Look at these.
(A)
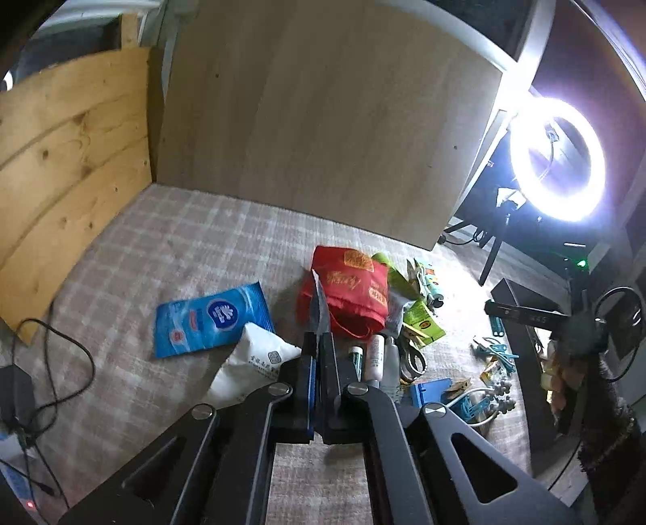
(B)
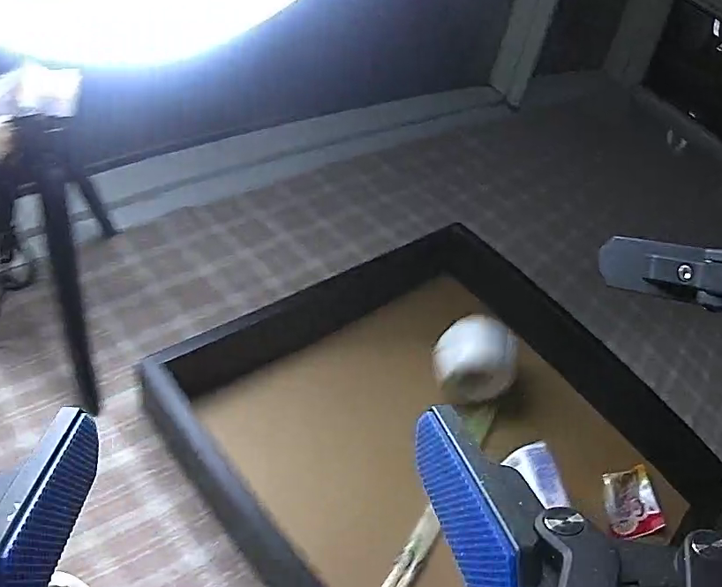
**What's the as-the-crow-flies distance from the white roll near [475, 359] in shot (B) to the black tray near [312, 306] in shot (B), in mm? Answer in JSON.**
{"result_mm": 123}

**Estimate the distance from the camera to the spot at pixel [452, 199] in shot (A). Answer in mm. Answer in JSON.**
{"result_mm": 398}

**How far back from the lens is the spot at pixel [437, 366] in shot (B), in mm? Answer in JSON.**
{"result_mm": 394}

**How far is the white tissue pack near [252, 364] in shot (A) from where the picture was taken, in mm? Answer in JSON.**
{"result_mm": 198}

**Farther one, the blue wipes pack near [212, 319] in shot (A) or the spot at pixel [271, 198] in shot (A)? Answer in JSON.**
{"result": "spot at pixel [271, 198] in shot (A)"}

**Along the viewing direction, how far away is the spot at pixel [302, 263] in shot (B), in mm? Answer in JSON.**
{"result_mm": 478}

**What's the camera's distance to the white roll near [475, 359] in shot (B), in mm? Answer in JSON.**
{"result_mm": 376}

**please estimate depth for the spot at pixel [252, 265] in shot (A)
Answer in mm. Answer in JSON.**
{"result_mm": 310}

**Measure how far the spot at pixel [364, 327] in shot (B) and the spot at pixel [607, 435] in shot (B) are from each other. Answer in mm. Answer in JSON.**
{"result_mm": 233}

